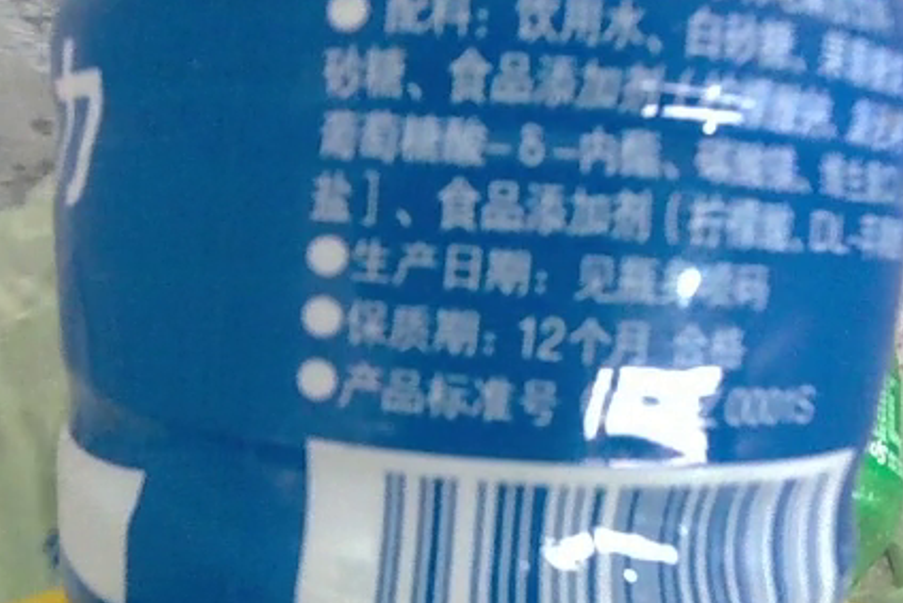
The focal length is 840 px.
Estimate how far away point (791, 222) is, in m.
0.053
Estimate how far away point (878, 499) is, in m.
0.209
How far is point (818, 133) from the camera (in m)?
0.053
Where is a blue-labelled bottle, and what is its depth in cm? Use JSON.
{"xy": [497, 113], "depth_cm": 4.9}
